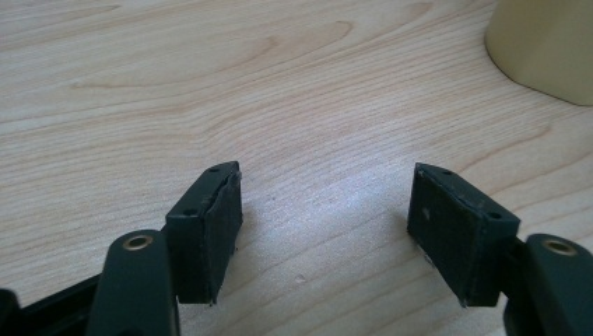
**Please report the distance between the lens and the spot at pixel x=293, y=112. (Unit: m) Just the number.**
0.13

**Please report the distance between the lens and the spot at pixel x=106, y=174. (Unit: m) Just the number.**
0.12

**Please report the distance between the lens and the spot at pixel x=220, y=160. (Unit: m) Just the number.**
0.12

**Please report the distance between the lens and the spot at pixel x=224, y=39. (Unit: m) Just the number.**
0.16

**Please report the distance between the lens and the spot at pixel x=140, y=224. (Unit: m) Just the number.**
0.11

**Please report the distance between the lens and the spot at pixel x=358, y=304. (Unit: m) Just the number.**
0.09

